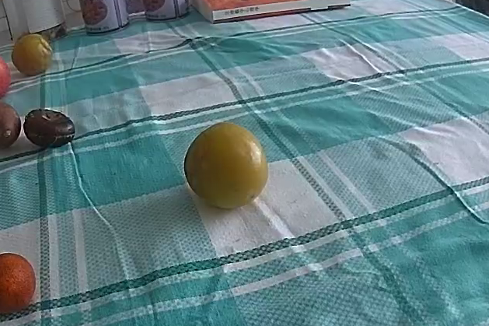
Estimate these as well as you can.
(1) If I tell you to grab whichever is farther right in the image, which do you take, the yellow-green fruit located at [225, 166] or the small orange located at [8, 282]?
Solution: the yellow-green fruit
(2) Which way must the camera pan, left or right, for the small orange located at [8, 282] to leave the frame without ever passing the middle?
Solution: right
(3) If the image is covered over from the bottom upward, is the yellow-green fruit located at [225, 166] hidden before the small orange located at [8, 282]?
Solution: no
(4) Scanning this photo from bottom to top, which of the yellow-green fruit located at [225, 166] or the small orange located at [8, 282] do you reach last?
Solution: the yellow-green fruit
